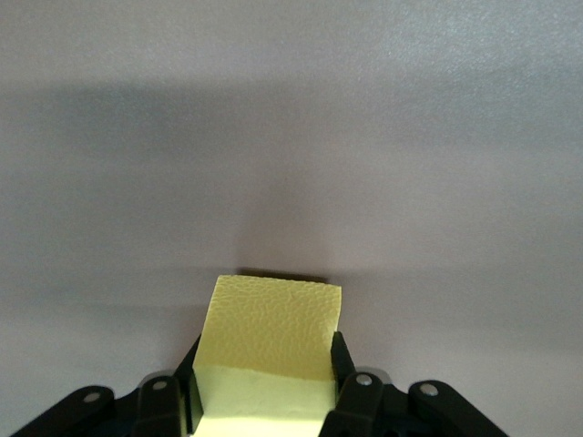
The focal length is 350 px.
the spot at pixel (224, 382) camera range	12.2 cm
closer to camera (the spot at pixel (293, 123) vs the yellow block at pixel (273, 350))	the yellow block at pixel (273, 350)
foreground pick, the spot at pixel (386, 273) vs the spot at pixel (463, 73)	the spot at pixel (463, 73)
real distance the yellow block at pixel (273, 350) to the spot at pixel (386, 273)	7.8 cm
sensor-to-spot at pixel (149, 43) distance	15.0 cm
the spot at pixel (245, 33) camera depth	14.6 cm
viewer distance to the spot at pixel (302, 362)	12.4 cm
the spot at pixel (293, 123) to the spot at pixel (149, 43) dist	7.0 cm
